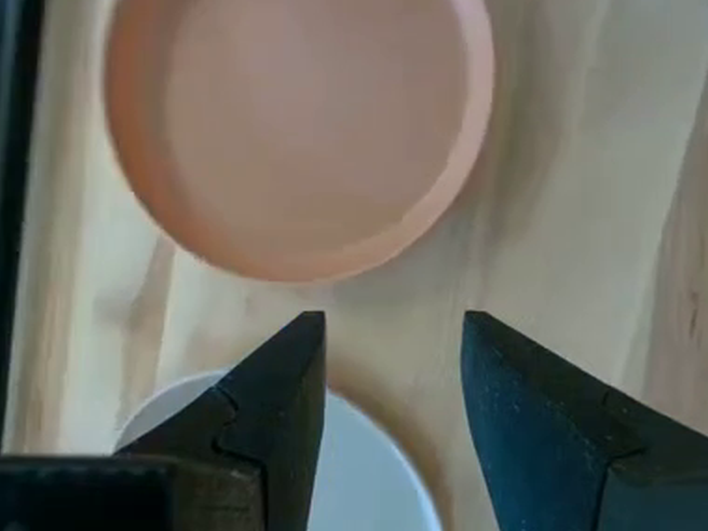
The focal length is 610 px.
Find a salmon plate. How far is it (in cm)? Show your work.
Position in the image: (297, 81)
Edges: (105, 88), (492, 88)
Apparent size = 492 - 105 = 387 px
Real size ≈ 18.5 cm
Distance = focal length · real size / apparent size = 610 · 18.5 / 387 = 29.2 cm
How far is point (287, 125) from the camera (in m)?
0.292
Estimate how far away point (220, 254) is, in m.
0.292
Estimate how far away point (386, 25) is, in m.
0.274
